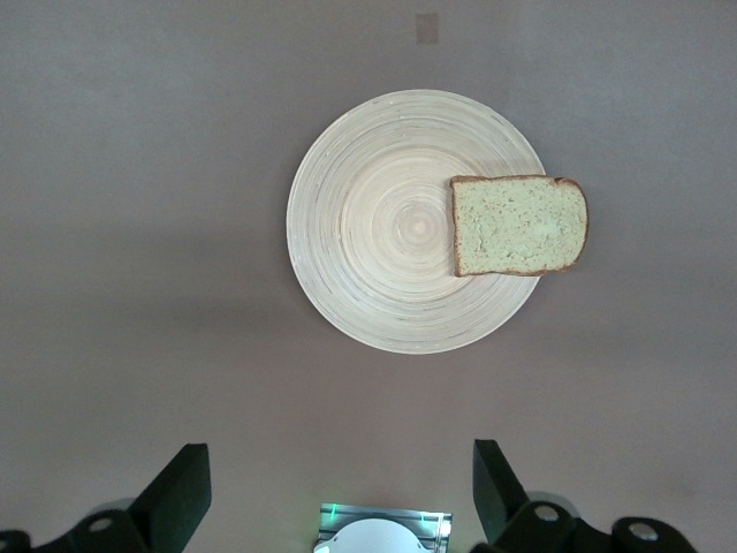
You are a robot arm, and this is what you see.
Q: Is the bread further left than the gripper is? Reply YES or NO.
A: NO
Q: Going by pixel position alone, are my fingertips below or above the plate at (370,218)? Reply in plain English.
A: The fingertips appear below the plate at (370,218) in the image.
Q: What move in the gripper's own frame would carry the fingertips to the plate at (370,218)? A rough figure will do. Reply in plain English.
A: That's 7 mm to the right, 105 mm up and 382 mm forward.
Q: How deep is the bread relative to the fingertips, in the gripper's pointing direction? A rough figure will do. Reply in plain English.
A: Approximately 335 mm.
